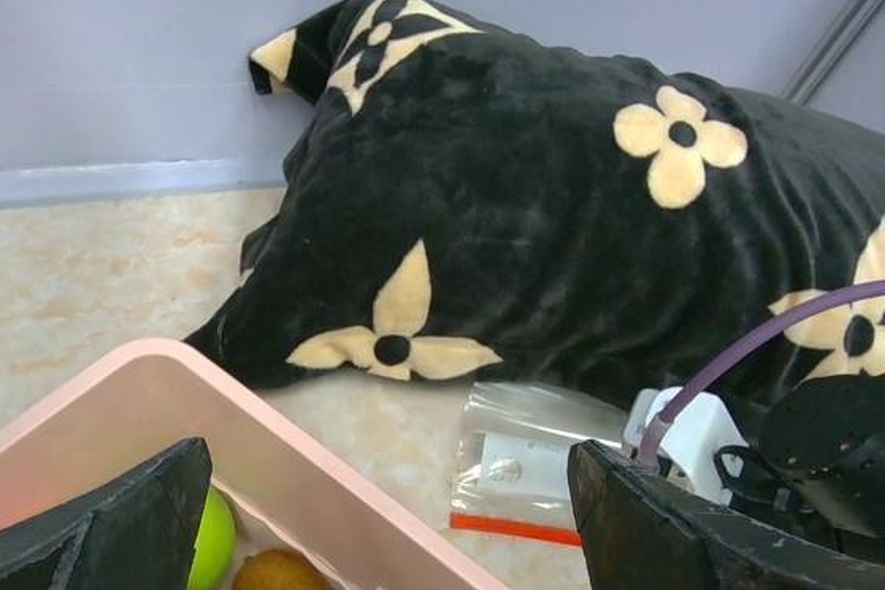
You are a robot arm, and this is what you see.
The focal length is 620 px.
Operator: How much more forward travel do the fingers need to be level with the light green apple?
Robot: The light green apple: 3.3 inches.
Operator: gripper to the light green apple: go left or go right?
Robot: For the light green apple, it's left.
